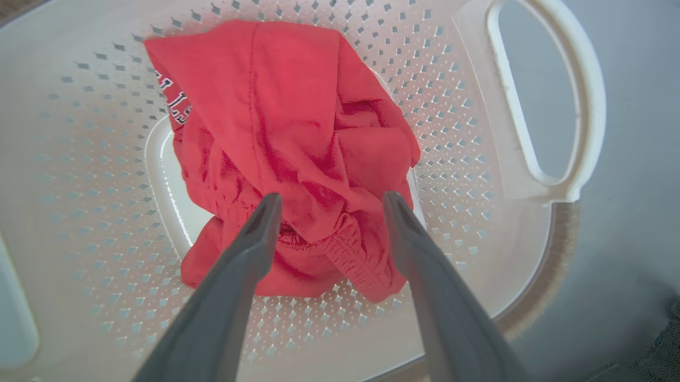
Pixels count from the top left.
1. Estimate depth: pixel (64, 253). Give it in mm.
147 millimetres
2. What's the depth of pixel (254, 147) in this frame? Give it in mm.
145 millimetres
3. Estimate the depth separation of pixel (567, 293) relative to pixel (452, 108). Give it in mm.
93 millimetres
4. Quick one: depth of pixel (602, 208)? Give it in mm.
297 millimetres
